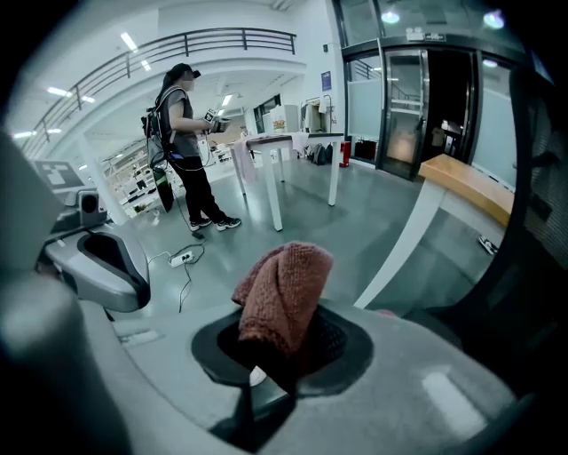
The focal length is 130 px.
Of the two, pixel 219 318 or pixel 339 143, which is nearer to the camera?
pixel 219 318

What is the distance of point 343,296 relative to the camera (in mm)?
703

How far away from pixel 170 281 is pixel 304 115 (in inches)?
148.42

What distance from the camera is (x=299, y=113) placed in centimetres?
295.1

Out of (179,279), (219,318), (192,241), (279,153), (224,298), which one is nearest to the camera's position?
(219,318)

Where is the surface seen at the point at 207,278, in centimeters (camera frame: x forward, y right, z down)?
(89.2, -58.2, 36.4)

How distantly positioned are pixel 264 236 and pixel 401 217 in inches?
56.50

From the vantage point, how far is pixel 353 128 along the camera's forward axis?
236.0 cm

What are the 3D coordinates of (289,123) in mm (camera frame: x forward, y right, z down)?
(3031, 124, -2813)

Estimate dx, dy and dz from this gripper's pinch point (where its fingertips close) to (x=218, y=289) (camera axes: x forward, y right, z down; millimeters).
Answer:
(715, -446, 352)

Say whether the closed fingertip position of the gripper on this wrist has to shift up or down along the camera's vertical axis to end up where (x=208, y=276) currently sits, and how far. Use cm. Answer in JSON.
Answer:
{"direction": "down", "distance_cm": 30.0}

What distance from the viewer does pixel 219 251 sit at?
3.615ft

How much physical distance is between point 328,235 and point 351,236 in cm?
19.5

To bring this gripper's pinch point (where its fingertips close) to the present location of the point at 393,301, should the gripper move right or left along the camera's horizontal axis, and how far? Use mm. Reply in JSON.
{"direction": "right", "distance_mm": 644}

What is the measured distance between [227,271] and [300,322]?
100.1cm

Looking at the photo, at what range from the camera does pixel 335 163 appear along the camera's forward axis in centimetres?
113.0

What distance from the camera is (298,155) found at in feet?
11.09

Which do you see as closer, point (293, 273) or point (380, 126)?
point (293, 273)

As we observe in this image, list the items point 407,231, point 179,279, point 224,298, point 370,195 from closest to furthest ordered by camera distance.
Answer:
1. point 407,231
2. point 224,298
3. point 179,279
4. point 370,195

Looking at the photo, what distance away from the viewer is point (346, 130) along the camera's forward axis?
2.48 metres

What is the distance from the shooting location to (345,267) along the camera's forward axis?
84.4 centimetres

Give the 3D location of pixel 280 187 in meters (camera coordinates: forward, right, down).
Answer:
(1.979, -0.064, -0.634)

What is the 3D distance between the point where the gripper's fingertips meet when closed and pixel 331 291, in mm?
763

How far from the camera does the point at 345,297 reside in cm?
69.5

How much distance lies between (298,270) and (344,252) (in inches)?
38.68

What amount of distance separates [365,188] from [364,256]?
4.129ft

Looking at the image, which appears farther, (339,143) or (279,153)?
(279,153)
